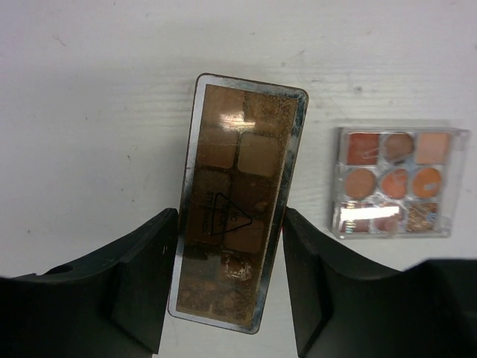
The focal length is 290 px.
Operator: Work out how far the long brown palette is from the camera's viewpoint.
Robot: It's roughly 13.7 cm from the lens.
Operator: What's the actual width across the long brown palette?
Robot: Around 5.0 cm across.
Operator: The long brown palette length?
Robot: My estimate is 12.3 cm.
